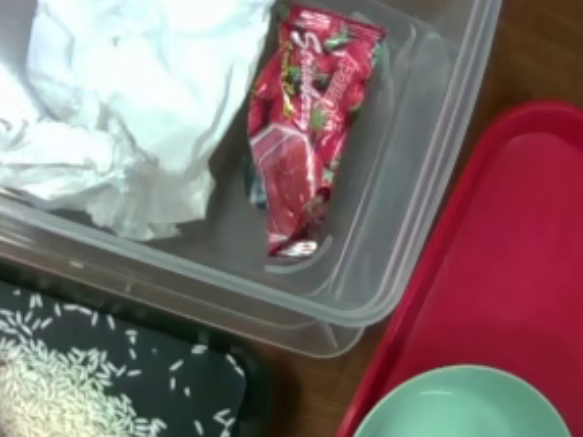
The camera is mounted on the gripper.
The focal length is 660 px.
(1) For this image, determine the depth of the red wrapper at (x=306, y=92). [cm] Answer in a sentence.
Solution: In this image, the depth of the red wrapper at (x=306, y=92) is roughly 32.4 centimetres.
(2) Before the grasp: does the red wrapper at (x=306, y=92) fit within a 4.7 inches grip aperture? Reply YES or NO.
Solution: YES
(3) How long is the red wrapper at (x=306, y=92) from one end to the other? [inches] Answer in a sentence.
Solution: The true length of the red wrapper at (x=306, y=92), not its pixel size, is 4.3 inches.
